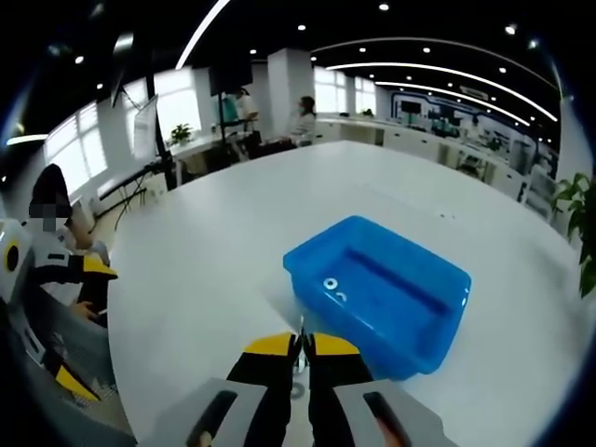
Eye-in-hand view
Query: Work out which of the blue container at (409, 320) and point (277, 201) is closer to the camera. Write "NOT_FOUND" for anything that's not in the picture.
Result: That's the blue container at (409, 320).
